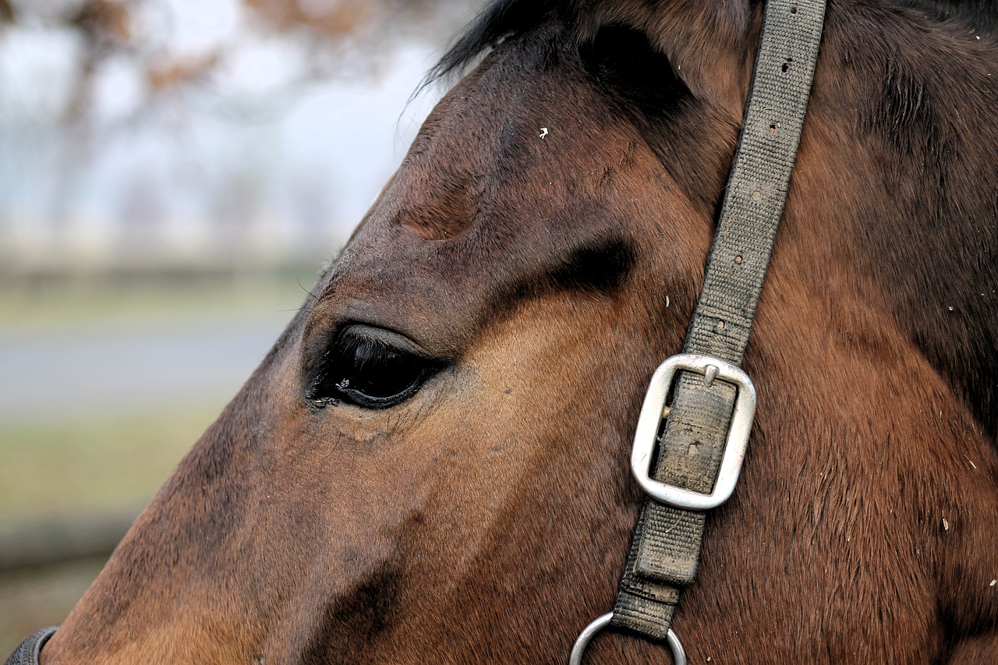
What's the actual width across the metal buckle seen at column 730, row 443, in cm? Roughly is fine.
4 centimeters
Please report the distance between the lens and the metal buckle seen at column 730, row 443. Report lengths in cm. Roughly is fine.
45 centimeters
